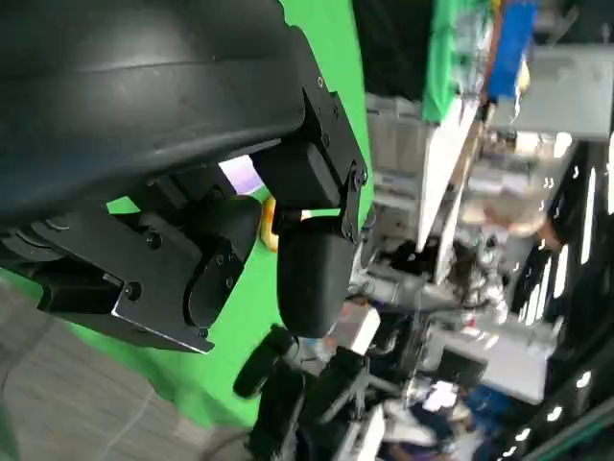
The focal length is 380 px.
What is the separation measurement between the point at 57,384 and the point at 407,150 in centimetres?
141.2

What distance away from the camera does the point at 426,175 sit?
138.9cm

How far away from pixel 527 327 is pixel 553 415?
1.450 meters

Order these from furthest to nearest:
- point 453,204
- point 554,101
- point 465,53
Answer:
point 453,204, point 554,101, point 465,53

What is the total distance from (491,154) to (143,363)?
3.931 meters

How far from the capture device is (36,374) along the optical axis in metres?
1.083

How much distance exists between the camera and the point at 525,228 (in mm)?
3672

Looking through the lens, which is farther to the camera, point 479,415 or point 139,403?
point 479,415

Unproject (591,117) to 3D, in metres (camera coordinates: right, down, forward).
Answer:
(0.989, -0.407, 1.323)

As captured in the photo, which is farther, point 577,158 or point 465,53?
point 577,158

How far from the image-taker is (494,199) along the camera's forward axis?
3.663 meters

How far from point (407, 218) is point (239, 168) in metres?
3.062

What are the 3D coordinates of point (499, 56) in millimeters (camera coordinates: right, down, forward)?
(514, -484, 1027)

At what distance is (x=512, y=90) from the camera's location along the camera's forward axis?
3.480 feet

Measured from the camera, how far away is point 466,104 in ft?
5.729

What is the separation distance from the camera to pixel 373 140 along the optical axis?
4.727 ft

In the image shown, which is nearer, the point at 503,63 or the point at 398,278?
the point at 503,63

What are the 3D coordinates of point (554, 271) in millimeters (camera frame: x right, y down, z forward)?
(2774, 453, 4296)

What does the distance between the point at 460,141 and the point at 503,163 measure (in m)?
2.050

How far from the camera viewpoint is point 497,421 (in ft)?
13.623

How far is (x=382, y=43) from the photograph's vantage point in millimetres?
1030

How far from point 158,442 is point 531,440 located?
4.093 meters

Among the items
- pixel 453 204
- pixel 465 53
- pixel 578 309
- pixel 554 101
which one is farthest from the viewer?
pixel 578 309
